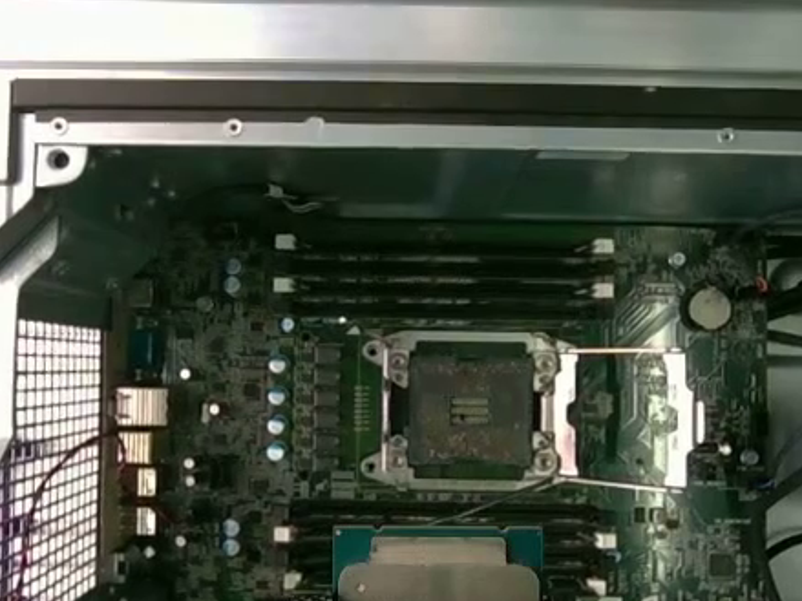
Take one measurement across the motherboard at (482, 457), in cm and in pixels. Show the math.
Real size: about 29.5 cm
Opposite edges: (130, 445), (763, 468)
Size in pixels = sqrt((763 - 130)^2 + (468 - 445)^2) = 633 px
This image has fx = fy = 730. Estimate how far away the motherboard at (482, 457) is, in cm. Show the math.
Depth = focal length * real size / size in pixels = 730 * 29.5 / 633 = 34.0 cm
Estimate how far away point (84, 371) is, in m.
0.298
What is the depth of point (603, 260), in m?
0.334
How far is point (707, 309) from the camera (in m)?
0.343
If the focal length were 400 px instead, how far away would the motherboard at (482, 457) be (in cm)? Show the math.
Depth = focal length * real size / size in pixels = 400 * 29.5 / 633 = 18.6 cm
